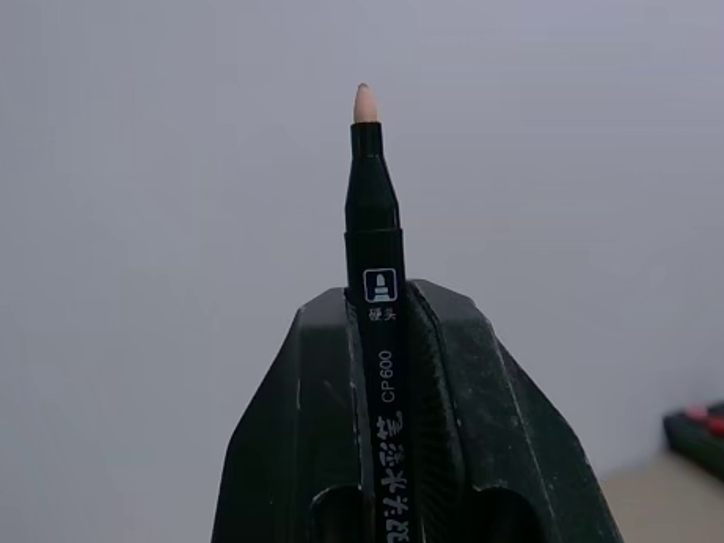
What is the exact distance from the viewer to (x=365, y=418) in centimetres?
7.0

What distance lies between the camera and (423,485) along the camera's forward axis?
0.07 metres

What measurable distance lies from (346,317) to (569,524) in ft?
0.12

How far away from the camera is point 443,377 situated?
0.07 m

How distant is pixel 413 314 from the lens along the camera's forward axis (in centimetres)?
8.9

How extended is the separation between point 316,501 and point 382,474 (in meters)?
0.03

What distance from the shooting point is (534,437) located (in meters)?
0.07

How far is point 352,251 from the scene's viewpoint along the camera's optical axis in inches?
3.71

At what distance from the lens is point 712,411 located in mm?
685

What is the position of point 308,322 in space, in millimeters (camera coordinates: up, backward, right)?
(-7, -83, -7)

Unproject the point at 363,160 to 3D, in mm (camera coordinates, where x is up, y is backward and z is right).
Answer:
(18, -100, 0)

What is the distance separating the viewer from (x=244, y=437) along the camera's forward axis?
0.07 metres

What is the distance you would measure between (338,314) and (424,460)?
0.02m

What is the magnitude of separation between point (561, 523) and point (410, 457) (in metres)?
0.03

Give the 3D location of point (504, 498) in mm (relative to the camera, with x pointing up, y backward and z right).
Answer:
(-22, -62, 14)

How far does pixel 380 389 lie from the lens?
0.292 feet
